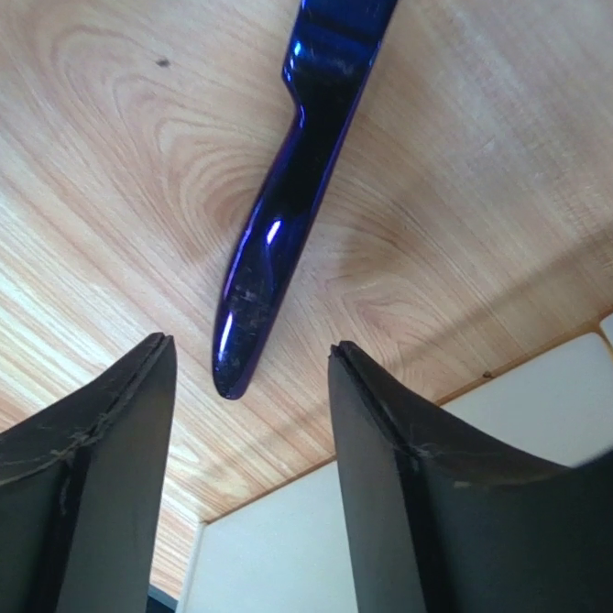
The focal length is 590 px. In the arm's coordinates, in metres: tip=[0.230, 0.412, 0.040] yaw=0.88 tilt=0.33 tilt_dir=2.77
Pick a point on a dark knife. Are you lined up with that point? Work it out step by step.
Dark knife: at (309, 153)
Spot straight below the gripper: (256, 304)
Offset right in the image ≈ 0.014 m
Offset up in the image ≈ 0.044 m
Image right, in the arm's axes = (cos(yaw), sin(yaw)) = (cos(0.88), sin(0.88)) = (0.637, 0.771)
Image up, in the arm's axes = (-sin(yaw), cos(yaw)) = (-0.771, 0.637)
Move = offset right × image right + offset up × image up = 0.014 × (0.637, 0.771) + 0.044 × (-0.771, 0.637) = (-0.025, 0.039) m
Target = tip + move = (0.230, 0.412) + (-0.025, 0.039) = (0.205, 0.451) m
Length of the move = √((-0.025)² + 0.039²) = 0.046 m
Lined up (within 0.02 m)? 0.046 ≥ 0.02, so no
